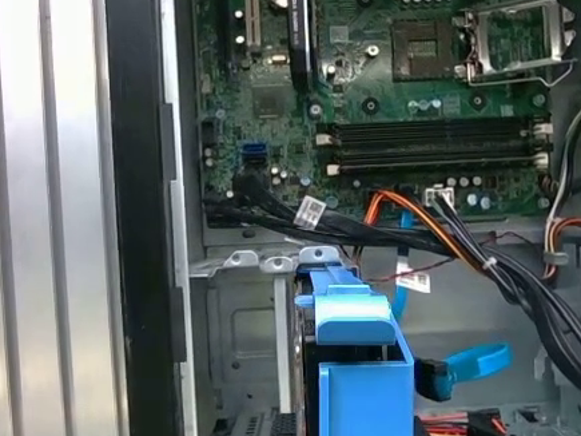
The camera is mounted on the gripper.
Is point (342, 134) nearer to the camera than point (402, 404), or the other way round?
point (402, 404)

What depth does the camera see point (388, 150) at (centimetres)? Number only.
36.2

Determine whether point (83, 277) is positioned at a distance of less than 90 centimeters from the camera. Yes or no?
yes

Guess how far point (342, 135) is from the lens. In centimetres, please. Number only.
36.3

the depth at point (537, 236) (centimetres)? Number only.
36.8

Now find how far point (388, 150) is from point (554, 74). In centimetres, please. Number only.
12.1

